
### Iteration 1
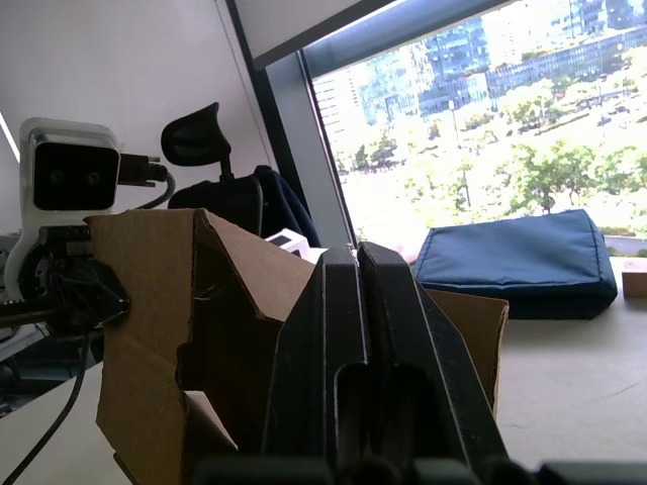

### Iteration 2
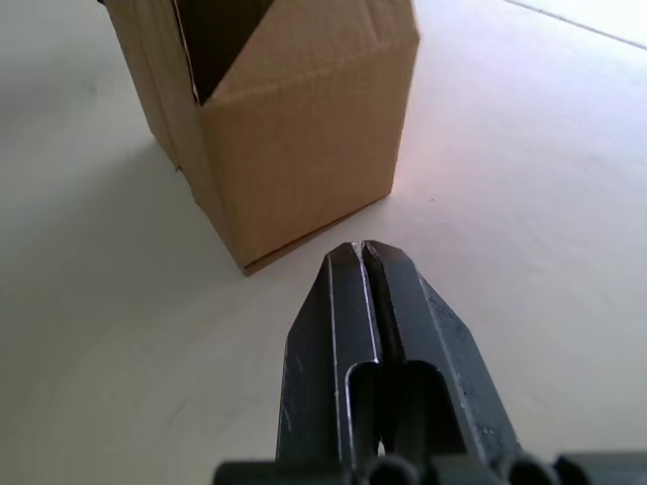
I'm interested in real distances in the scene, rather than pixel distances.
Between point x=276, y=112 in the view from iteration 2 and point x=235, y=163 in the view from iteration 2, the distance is 2 cm.
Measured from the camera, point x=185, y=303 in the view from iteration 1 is 12 cm away.
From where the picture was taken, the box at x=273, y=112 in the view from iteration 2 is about 11 cm away.
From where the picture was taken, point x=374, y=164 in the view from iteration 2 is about 15 cm away.
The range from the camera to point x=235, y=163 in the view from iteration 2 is 11 cm.
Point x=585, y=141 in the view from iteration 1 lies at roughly 117 cm from the camera.
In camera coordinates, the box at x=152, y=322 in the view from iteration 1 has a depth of 14 cm.
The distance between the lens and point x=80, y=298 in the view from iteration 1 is 18 cm.
